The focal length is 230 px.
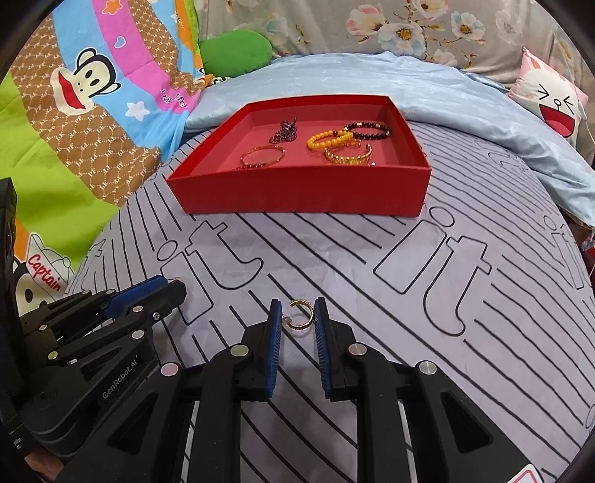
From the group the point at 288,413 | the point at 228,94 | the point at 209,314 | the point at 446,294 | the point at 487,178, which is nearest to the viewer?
the point at 288,413

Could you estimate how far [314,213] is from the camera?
7.98 inches

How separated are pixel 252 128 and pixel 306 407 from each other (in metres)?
0.41

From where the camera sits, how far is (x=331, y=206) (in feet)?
0.63

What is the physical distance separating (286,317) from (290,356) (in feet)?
0.09

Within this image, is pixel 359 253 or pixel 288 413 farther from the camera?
pixel 359 253

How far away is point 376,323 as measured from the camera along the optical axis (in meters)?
0.14

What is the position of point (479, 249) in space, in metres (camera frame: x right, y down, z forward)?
(0.154, -0.001, 0.152)

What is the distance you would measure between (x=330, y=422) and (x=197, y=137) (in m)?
0.49

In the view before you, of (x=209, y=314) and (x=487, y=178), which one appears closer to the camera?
(x=209, y=314)

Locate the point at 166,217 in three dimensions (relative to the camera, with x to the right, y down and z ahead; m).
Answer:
(-0.158, -0.039, 0.241)

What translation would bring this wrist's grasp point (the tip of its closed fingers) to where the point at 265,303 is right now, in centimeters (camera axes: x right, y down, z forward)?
(-2.4, 0.1, 2.7)

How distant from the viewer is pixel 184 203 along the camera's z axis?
0.725 feet

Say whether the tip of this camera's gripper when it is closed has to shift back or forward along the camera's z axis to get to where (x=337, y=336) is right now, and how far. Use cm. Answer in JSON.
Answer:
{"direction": "back", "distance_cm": 4.0}

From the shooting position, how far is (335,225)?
19.1cm

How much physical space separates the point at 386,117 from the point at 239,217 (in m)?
0.28

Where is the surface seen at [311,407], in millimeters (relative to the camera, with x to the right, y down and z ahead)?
(8, 90, 110)

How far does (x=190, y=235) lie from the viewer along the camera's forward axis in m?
0.21

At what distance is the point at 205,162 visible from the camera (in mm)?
258

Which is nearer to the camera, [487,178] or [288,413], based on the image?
[288,413]

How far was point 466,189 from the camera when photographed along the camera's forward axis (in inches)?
7.80

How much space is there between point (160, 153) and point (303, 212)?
36.1cm

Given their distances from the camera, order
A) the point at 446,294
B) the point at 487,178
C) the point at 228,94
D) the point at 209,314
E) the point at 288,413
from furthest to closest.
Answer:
1. the point at 228,94
2. the point at 487,178
3. the point at 209,314
4. the point at 446,294
5. the point at 288,413

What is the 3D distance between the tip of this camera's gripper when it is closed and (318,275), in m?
0.04

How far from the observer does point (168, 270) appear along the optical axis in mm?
190

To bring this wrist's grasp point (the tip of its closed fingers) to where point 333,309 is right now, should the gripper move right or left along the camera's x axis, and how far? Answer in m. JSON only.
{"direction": "right", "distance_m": 0.022}

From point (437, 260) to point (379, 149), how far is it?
0.17 m
